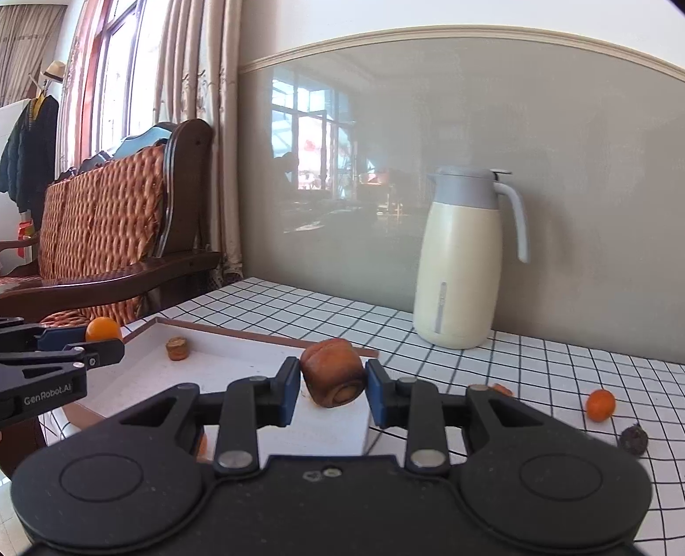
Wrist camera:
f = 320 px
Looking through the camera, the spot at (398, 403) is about 95 mm away.
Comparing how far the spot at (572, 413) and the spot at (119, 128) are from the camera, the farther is the spot at (119, 128).
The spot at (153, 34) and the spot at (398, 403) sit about 1829 mm from each other.
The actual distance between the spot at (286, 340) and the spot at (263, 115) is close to 595 mm.
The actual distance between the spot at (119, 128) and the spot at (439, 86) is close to 1609 mm.
